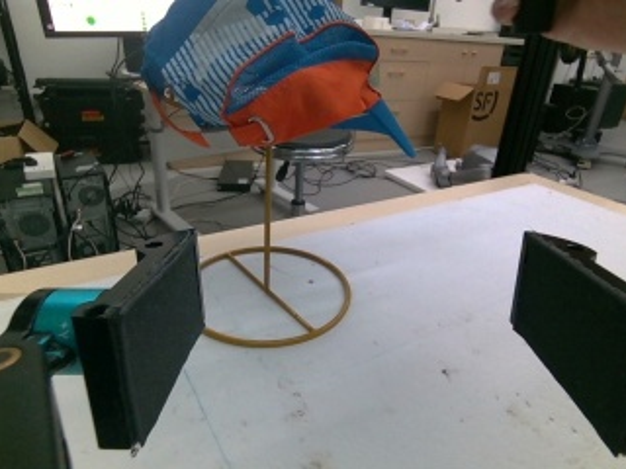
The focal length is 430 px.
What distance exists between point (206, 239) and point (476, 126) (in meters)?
3.133

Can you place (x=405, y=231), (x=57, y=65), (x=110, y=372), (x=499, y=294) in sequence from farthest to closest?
(x=57, y=65)
(x=405, y=231)
(x=499, y=294)
(x=110, y=372)

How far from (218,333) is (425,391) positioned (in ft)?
0.545

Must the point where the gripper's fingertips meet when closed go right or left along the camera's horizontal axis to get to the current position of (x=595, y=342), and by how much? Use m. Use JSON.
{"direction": "right", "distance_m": 0.039}

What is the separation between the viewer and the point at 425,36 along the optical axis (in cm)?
308.1

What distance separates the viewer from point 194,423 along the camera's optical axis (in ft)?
0.895

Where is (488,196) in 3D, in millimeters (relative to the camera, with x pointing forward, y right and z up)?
(673, 279, 61)

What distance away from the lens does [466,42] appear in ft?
10.685

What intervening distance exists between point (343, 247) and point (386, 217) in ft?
0.365

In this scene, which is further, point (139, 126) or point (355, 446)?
point (139, 126)

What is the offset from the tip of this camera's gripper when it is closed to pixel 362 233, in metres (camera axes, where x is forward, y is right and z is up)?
(0.417, 0.052, 0.009)

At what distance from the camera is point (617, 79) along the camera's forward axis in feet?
11.454

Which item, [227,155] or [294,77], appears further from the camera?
[227,155]

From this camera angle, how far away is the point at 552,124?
12.384 feet

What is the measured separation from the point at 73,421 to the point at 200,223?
179.7 cm

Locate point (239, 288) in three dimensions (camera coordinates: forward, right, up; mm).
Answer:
(412, -71, -52)

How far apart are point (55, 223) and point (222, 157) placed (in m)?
1.502

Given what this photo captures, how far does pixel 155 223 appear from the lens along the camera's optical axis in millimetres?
1974

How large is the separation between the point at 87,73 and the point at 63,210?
1708mm

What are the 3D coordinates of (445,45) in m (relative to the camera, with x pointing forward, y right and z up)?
(3.204, 1.005, 1.436)

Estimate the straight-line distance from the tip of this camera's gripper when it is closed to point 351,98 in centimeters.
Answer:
19.2

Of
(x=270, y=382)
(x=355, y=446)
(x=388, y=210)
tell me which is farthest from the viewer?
(x=388, y=210)

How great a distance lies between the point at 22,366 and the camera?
0.058 meters

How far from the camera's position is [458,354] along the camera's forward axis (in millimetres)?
343

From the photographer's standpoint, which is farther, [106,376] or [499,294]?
[499,294]

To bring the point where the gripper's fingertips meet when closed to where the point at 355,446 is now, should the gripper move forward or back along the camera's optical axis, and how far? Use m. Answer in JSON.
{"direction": "forward", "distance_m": 0.150}

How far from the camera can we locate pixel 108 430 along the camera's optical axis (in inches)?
2.75
